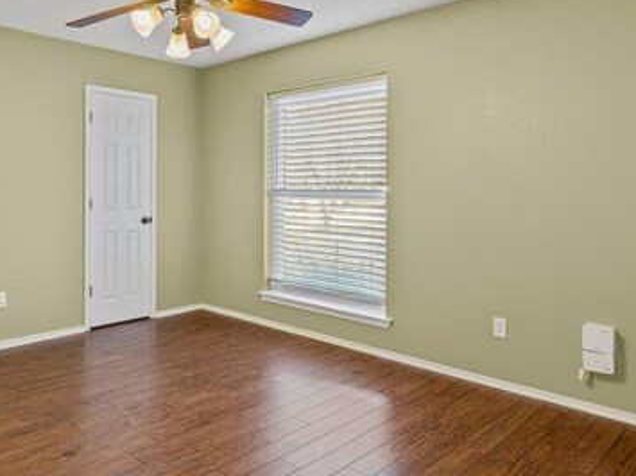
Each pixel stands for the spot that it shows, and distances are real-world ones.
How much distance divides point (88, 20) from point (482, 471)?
2.89 metres

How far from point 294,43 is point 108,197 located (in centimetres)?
212

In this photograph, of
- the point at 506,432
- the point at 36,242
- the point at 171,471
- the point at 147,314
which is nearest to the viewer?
the point at 171,471

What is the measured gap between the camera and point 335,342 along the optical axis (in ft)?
15.2

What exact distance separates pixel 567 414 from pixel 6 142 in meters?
4.13

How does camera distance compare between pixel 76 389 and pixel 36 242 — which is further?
pixel 36 242

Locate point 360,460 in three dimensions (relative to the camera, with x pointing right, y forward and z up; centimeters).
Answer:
(17, 277, -102)

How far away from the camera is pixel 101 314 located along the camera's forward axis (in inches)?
189

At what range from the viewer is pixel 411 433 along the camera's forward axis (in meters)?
3.08

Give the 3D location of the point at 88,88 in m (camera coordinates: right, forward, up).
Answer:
(-1.96, 4.48, 1.28)

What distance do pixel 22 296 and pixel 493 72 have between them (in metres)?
3.79

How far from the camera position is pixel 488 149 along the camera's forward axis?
3.78 m

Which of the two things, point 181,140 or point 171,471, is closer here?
point 171,471

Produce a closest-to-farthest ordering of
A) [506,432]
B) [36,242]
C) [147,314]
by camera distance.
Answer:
1. [506,432]
2. [36,242]
3. [147,314]

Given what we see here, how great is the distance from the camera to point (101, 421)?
2.97 metres

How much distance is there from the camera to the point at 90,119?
14.9 feet

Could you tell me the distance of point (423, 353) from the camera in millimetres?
4177

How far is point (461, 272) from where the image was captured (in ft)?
13.0

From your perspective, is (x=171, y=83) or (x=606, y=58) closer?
(x=606, y=58)

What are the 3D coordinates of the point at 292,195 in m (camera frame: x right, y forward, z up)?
(-0.24, 4.95, 0.38)

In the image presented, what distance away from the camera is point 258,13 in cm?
273

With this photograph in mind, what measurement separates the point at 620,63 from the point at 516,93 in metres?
0.55

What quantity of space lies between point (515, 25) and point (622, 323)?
1.80 meters
